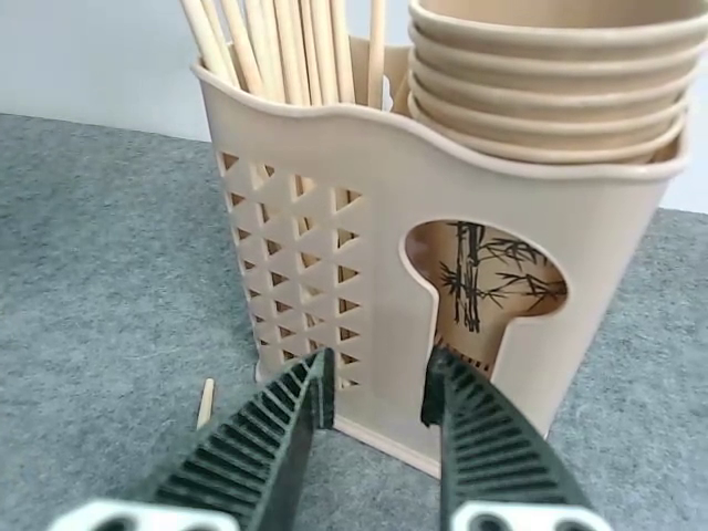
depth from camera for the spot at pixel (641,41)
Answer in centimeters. 9.9 centimeters
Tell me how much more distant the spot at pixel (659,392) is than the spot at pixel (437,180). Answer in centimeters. 12.4 centimeters
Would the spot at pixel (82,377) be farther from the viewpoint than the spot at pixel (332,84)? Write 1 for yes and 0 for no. 1
